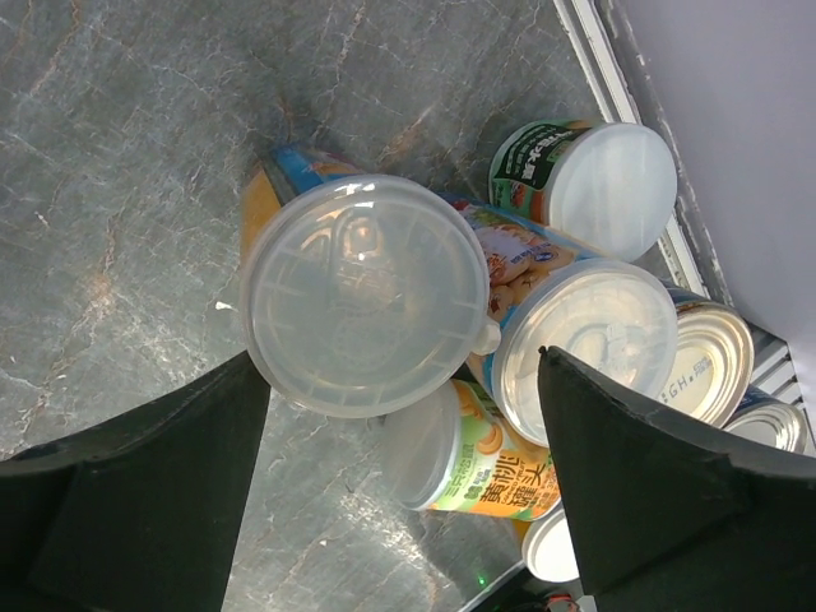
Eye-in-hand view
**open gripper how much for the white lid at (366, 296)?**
64 mm.

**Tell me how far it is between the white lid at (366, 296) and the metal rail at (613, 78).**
293 mm.

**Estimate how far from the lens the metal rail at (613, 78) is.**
331 mm.

